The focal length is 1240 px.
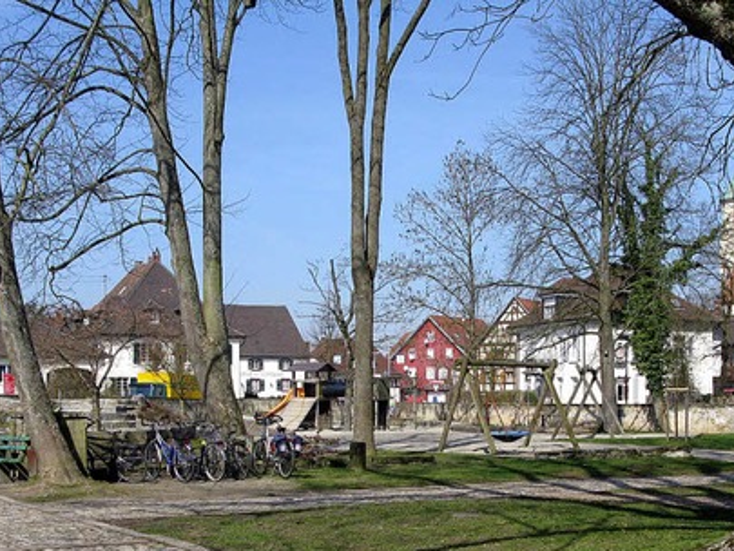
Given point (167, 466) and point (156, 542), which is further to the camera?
point (167, 466)

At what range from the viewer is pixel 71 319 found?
1660 inches

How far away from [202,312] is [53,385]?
1253 inches

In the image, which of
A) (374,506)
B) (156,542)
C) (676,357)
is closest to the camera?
(156,542)

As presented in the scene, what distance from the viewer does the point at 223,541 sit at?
11144mm

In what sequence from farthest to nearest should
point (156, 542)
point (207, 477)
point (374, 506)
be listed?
1. point (207, 477)
2. point (374, 506)
3. point (156, 542)

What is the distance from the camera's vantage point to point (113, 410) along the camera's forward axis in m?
37.6

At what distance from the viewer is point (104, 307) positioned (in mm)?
57481

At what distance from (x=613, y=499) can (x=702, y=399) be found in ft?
146

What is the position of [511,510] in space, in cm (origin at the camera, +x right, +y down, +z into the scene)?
(158, 257, 1348)

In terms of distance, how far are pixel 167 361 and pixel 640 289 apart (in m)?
23.3

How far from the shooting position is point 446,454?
24283mm

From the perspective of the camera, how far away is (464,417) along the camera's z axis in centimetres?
4994

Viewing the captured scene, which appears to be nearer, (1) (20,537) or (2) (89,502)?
(1) (20,537)

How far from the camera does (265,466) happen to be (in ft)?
63.9

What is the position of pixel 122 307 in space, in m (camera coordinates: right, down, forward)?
(-11.48, 1.49, 58.74)

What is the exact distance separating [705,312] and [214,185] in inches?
942

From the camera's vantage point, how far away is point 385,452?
77.4 ft

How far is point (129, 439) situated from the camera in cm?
1988

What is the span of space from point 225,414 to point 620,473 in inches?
260

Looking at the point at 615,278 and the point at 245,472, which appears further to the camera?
the point at 615,278

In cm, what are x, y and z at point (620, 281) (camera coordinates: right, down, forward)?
(843, 21, 4086)

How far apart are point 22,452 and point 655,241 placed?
25.5 m
